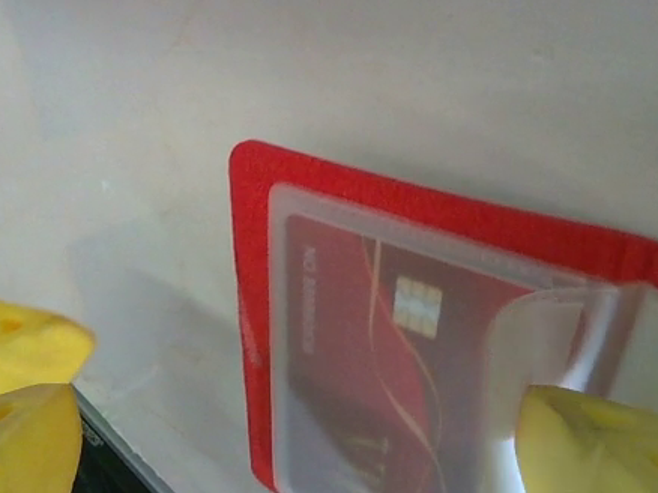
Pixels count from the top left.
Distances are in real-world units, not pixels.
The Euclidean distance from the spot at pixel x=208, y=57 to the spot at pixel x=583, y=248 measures ten centimetres.
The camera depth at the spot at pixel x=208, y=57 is fourteen centimetres.
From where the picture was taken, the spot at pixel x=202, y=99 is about fifteen centimetres away.
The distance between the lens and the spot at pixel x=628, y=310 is nine centimetres.
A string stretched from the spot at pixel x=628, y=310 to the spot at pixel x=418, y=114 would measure five centimetres.
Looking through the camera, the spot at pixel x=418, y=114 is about eleven centimetres away.
